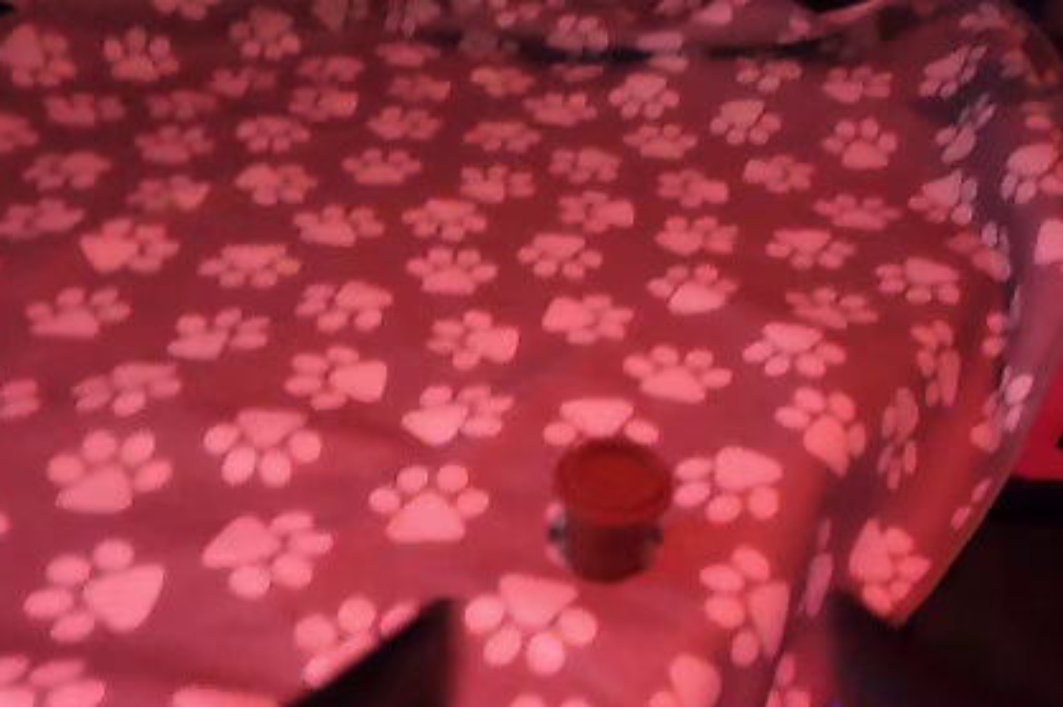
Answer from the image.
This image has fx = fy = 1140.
If the image were flipped top to bottom before planning, on which side, left or right, would the paw-print cloth seen at (212, 288) appear?
Answer: left
Suppose the photo fades out column by column, beginning on the left. Is the paw-print cloth seen at (212, 288) gone before the middle of the picture?
Answer: yes
